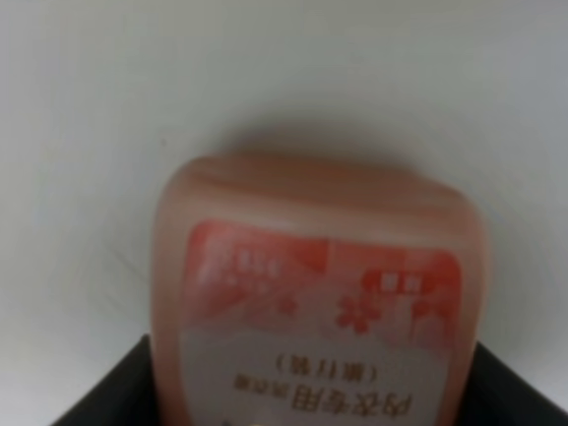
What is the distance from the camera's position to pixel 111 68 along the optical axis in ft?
0.39

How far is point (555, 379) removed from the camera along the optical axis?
0.10 m

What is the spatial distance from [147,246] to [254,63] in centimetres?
4.5

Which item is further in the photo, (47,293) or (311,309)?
(47,293)

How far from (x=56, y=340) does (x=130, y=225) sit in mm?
32

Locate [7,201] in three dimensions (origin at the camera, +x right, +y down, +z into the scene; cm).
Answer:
(-5.8, -0.2, 12.6)

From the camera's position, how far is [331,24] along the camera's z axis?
118 millimetres

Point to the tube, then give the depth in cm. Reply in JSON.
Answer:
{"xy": [315, 308], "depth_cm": 9.4}

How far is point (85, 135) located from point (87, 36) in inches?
0.77

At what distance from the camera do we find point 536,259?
0.13 meters

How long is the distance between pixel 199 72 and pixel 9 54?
0.04 m

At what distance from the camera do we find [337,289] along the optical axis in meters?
0.09

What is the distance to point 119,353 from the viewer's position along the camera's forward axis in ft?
0.44

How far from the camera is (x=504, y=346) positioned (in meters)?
0.13

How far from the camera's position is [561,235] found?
12.9cm

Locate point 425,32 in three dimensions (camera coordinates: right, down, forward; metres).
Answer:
(0.028, -0.036, 0.119)

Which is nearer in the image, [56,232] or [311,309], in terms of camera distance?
[311,309]
